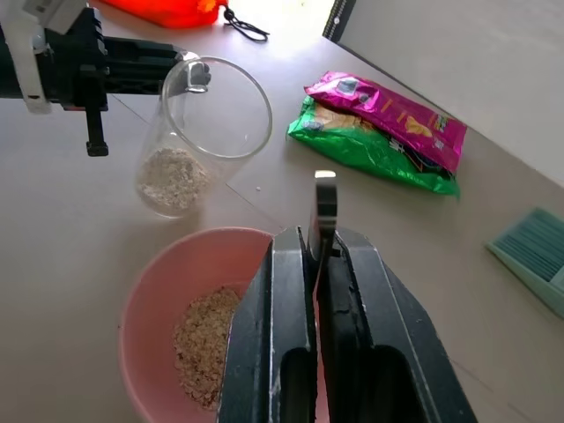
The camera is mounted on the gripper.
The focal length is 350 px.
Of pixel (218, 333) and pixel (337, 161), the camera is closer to pixel (218, 333).
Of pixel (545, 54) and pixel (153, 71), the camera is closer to pixel (153, 71).
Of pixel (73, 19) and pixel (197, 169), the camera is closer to pixel (73, 19).
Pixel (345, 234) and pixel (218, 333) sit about 176 mm from each other.
